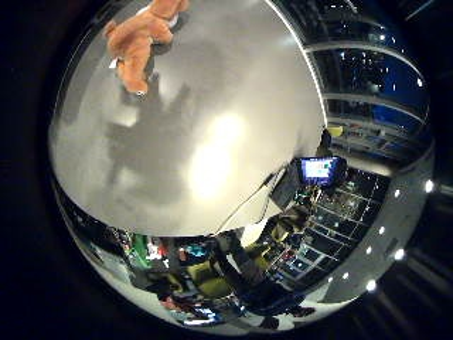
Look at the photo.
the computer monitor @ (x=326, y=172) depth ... 50.1 centimetres
